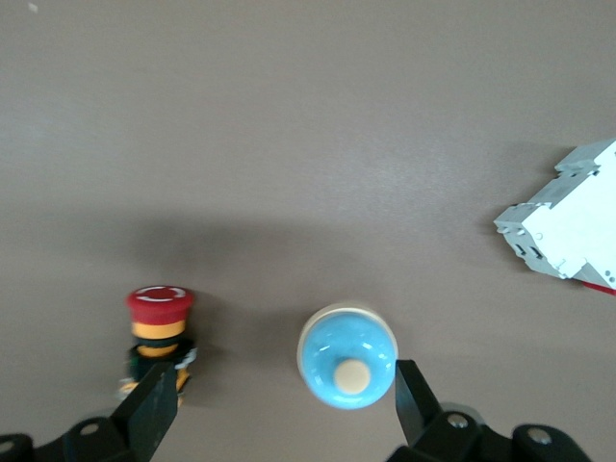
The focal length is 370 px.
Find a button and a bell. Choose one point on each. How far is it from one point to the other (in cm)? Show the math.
Button: pixel (158, 322), depth ≈ 22.0 cm
Bell: pixel (346, 358), depth ≈ 21.2 cm
Gap in the image plane ≈ 11.2 cm
Depth gap = 22.0 - 21.2 = 0.8 cm
Straight-line distance = sqrt(gap in the image plane^2 + depth gap^2) = sqrt(11.2^2 + 0.8^2) = 11.2 cm
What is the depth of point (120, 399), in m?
0.253
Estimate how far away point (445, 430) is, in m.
0.100
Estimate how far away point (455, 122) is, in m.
0.237
